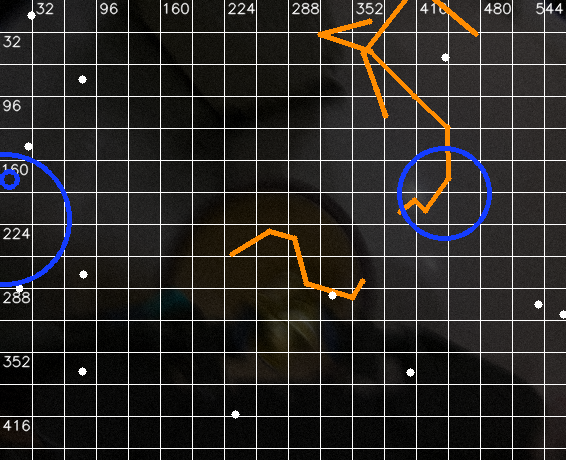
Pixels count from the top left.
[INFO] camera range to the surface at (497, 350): 341 mm.
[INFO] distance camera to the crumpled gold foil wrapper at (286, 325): 130 mm.
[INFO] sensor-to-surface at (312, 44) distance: 491 mm.
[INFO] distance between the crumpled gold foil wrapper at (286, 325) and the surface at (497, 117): 767 mm.
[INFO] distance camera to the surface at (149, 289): 376 mm.
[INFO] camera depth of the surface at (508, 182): 426 mm.
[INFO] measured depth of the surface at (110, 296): 300 mm.
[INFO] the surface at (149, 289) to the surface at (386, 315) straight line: 409 mm.
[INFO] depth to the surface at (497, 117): 477 mm.
